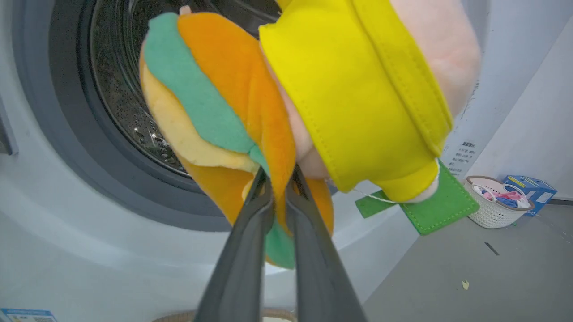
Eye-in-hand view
Question: quick q: the surface at 366,75 under 19 cm from the cam?
Options: Yes | No
Answer: Yes

Question: quick q: the surface at 409,110 under 5 cm from the cam?
Options: Yes | No
Answer: No

Question: quick q: the surface at 486,112 under 40 cm from the cam?
Options: Yes | No
Answer: Yes

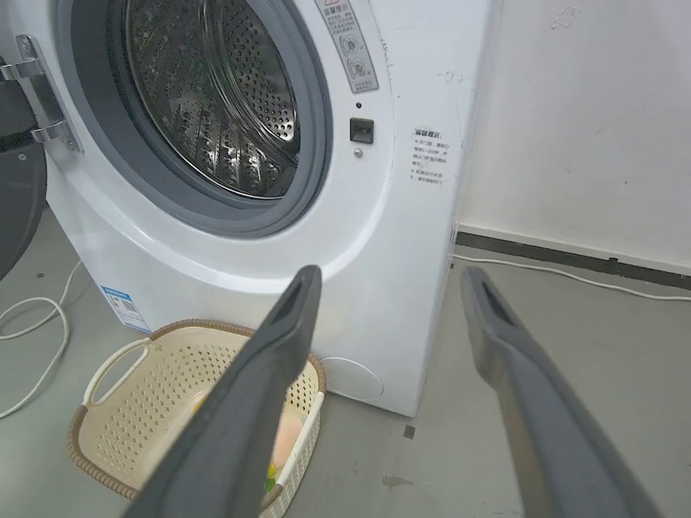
Question: quick q: the surface at 461,38 under 15 cm from the cam?
Options: No | Yes
Answer: No

Question: quick q: the surface at 219,144 under 40 cm from the cam?
Options: Yes | No
Answer: No

Question: quick q: the surface at 662,134 under 40 cm from the cam?
Options: Yes | No
Answer: No

